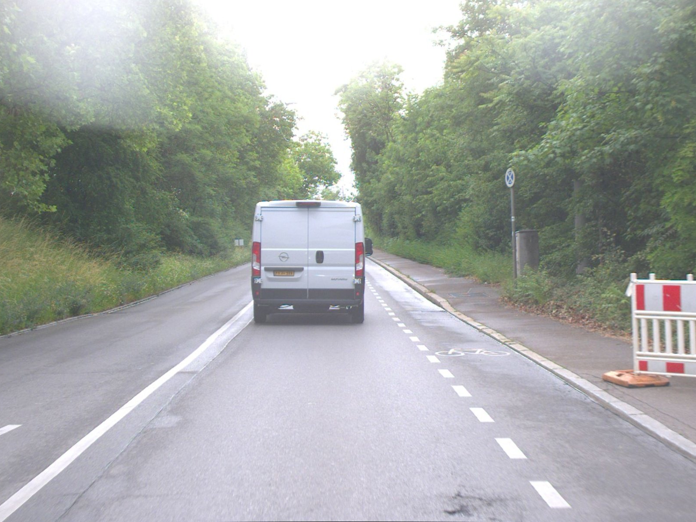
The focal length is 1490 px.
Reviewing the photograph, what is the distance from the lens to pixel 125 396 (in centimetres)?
1440

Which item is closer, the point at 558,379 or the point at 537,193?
the point at 558,379

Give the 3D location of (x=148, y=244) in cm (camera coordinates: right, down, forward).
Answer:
(-628, -53, 4703)

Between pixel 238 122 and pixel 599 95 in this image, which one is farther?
pixel 238 122

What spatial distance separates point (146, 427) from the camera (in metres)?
11.8

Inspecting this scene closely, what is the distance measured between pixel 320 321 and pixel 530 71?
8.59m

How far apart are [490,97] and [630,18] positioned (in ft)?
56.5

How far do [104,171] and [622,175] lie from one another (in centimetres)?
2330

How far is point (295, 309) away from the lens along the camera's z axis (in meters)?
26.7

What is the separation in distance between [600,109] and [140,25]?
13.3 m

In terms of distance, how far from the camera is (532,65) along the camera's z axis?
103ft

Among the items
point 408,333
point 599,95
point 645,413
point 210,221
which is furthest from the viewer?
point 210,221

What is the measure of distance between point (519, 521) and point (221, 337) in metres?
14.8

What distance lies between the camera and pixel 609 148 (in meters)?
23.7

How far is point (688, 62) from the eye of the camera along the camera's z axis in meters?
22.9

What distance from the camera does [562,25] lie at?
97.8 ft

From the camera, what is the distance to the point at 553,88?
1201 inches

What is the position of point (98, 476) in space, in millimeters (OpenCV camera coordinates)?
(-1598, 1368, 9528)

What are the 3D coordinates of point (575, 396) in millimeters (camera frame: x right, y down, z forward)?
(2173, 1282, 14257)

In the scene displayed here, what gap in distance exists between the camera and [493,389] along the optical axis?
48.6 ft

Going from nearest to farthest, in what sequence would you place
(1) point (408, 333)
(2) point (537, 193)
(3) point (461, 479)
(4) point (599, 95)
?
(3) point (461, 479), (1) point (408, 333), (4) point (599, 95), (2) point (537, 193)

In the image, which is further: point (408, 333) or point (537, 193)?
point (537, 193)

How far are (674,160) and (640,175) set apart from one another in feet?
2.86
